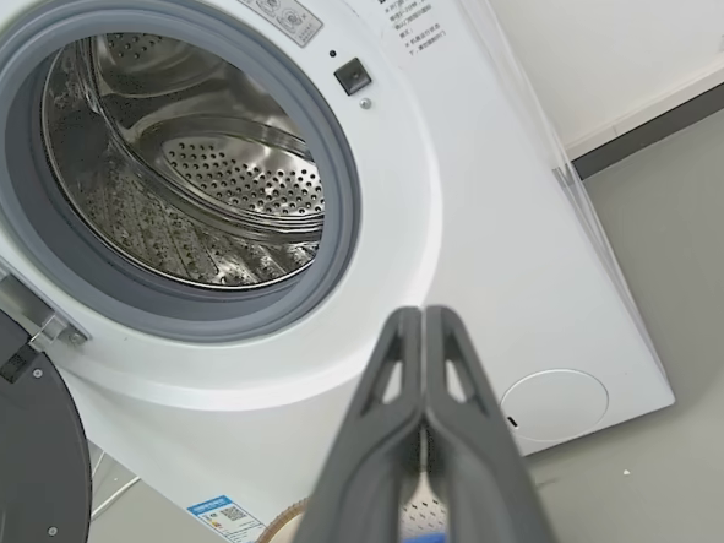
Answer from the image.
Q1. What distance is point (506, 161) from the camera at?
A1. 475 millimeters

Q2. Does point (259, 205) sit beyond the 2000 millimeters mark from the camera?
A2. no

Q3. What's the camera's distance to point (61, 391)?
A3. 634 millimeters

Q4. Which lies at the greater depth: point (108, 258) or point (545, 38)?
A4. point (545, 38)

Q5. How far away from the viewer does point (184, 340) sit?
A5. 654 millimeters

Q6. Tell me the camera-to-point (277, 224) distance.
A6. 1000 millimeters

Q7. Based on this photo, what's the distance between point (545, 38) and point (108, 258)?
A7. 751 millimeters

